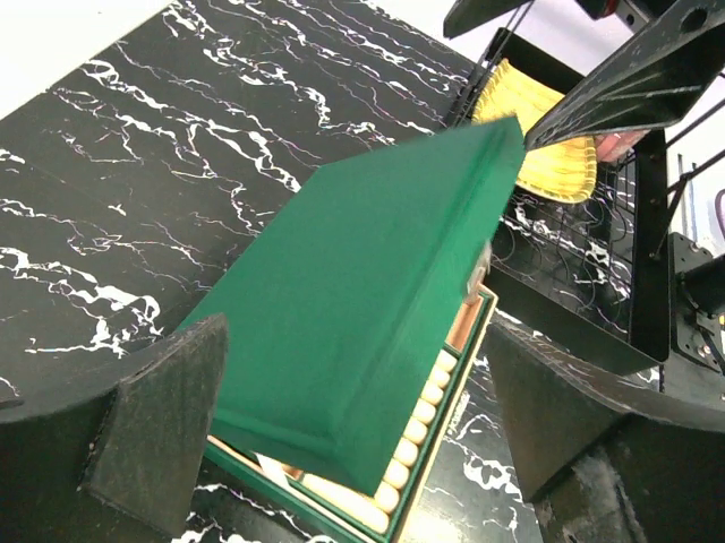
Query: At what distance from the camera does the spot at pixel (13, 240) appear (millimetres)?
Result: 342 millimetres
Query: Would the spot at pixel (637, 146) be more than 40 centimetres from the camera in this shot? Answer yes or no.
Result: yes
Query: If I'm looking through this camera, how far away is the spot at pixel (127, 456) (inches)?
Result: 3.4 inches
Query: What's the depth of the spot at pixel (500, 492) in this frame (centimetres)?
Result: 37.3 centimetres
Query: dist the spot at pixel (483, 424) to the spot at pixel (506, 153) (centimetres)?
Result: 26.5 centimetres
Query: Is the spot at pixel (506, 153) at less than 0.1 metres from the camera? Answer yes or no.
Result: no
